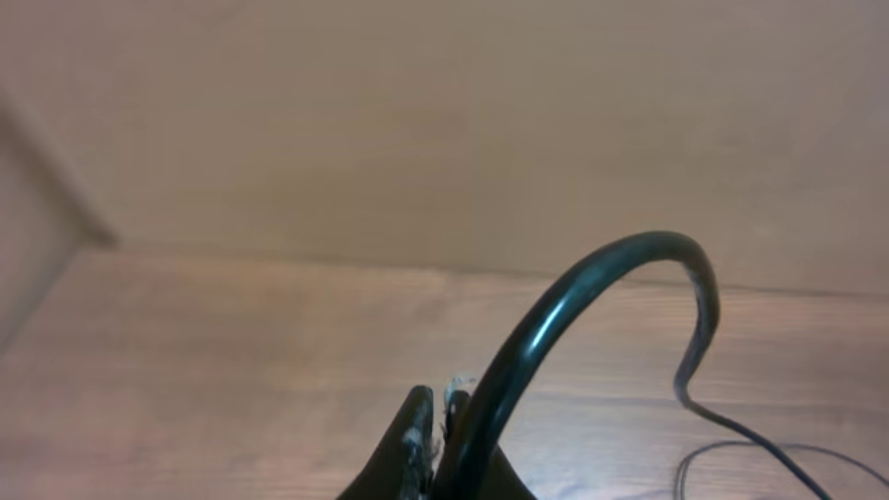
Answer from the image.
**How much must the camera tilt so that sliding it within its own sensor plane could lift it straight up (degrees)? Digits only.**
51

